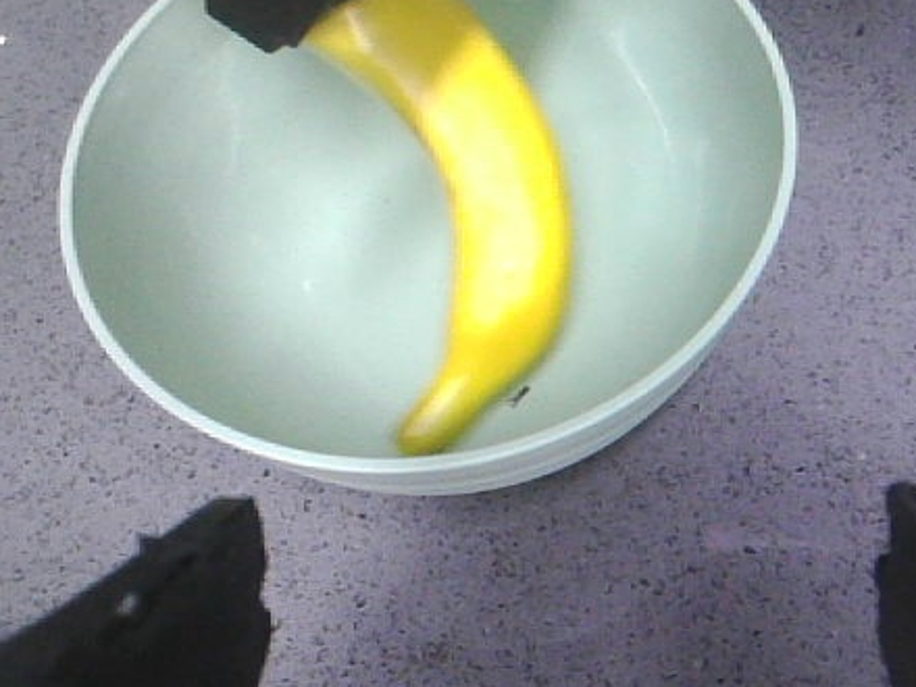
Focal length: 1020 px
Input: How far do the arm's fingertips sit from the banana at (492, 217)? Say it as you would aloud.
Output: Twenty centimetres
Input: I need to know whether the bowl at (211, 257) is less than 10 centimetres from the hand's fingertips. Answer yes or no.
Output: No
